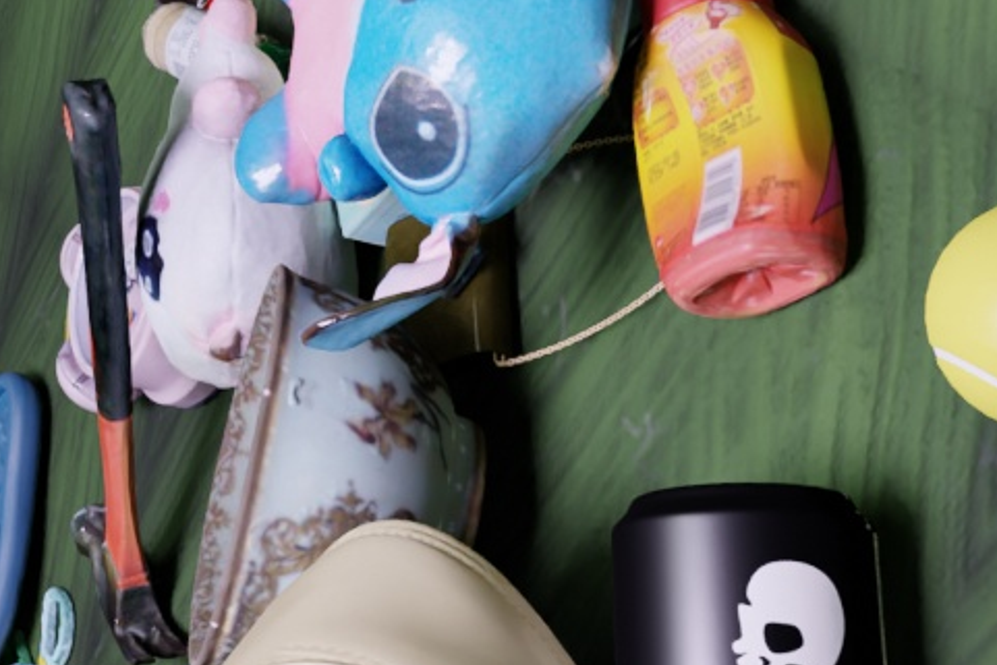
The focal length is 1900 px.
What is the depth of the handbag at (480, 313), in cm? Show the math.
Opposite edges: (629, 136), (483, 352)
True size ≈ 10.3 cm
Apparent size = √((629 - 483)² + (352 - 136)²) = 261 px
Depth = focal length · true size / apparent size = 1900 · 10.3 / 261 = 75.0 cm
